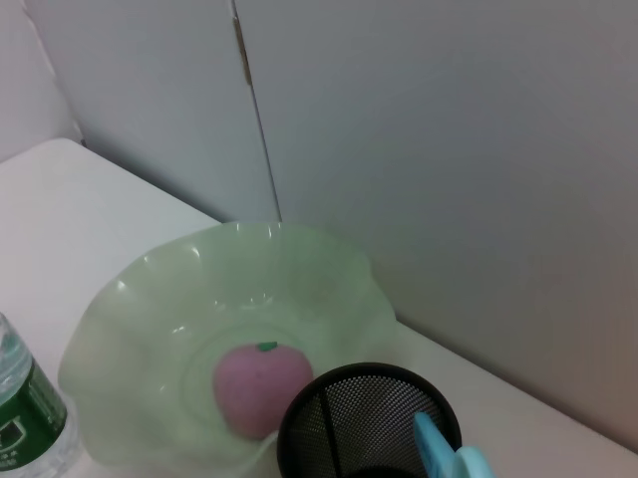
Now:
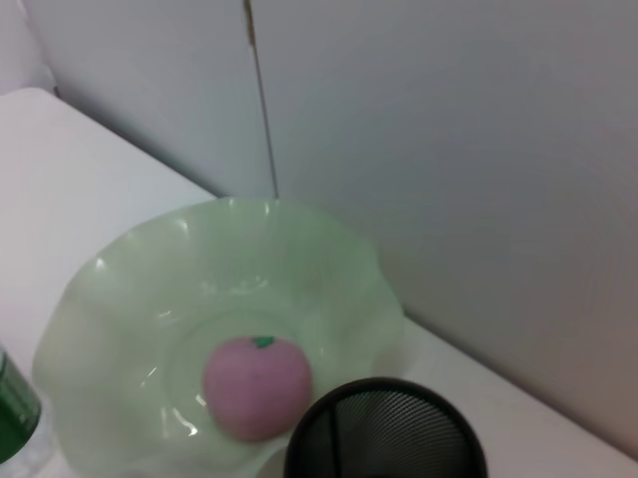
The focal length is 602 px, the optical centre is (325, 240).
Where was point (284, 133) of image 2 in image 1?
[282, 160]
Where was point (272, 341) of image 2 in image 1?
[276, 345]
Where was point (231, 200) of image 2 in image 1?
[237, 224]
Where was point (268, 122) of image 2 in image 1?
[268, 152]
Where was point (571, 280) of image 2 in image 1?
[537, 272]
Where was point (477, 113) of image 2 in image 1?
[440, 127]
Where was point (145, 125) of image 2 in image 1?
[161, 165]
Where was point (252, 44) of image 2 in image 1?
[249, 83]
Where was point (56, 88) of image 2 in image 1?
[83, 140]
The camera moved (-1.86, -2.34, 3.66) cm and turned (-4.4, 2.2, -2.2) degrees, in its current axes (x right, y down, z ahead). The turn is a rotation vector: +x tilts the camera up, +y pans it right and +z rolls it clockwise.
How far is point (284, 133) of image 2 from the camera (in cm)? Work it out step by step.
In image 1: (282, 160)
Lens distortion: small
Without the rotation = (282, 160) rotated by (4.4, -2.2, 2.2) degrees = (262, 110)
Shift in y = 110 - 133 = -23 px
Pixels from centre = 110 - 240 = -130 px
Depth = (focal length * move down - pixels from centre * move ahead) / shift = (602 * (-2.34) - (-130) * 3.66) / (-23) = (-1408.68 - (-475.8)) / (-23) = -932.88 / (-23) = 40.6 cm
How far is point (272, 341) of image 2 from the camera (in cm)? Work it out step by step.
In image 1: (276, 345)
Lens distortion: small
Without the rotation = (276, 345) rotated by (4.4, -2.2, 2.2) degrees = (250, 296)
Shift in y = 296 - 341 = -45 px
Pixels from centre = 296 - 240 = 56 px
Depth = (focal length * move down - pixels from centre * move ahead) / shift = (602 * (-2.34) - 56 * 3.66) / (-45) = (-1408.68 - 204.96) / (-45) = -1613.64 / (-45) = 35.9 cm
